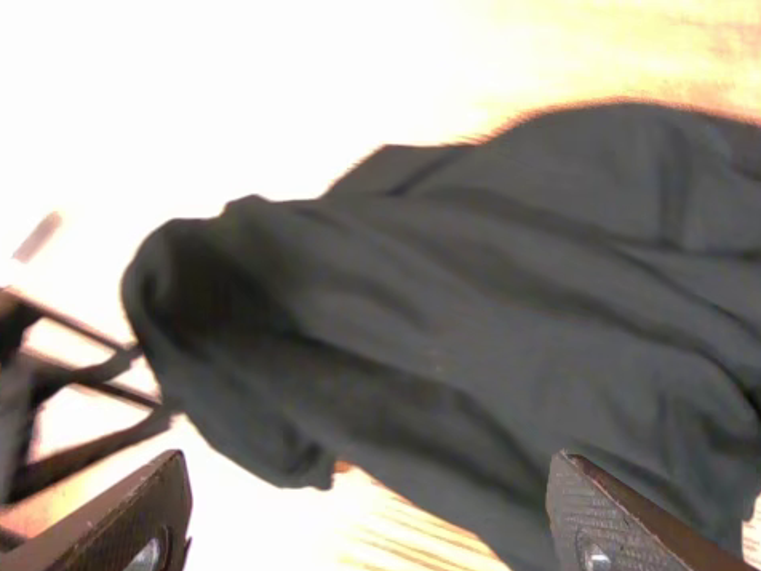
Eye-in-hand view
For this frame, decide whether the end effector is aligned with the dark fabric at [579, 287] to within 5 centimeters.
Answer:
no
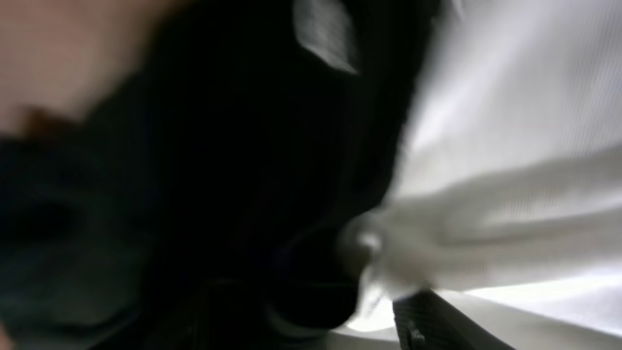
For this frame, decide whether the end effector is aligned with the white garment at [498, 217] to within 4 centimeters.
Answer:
no
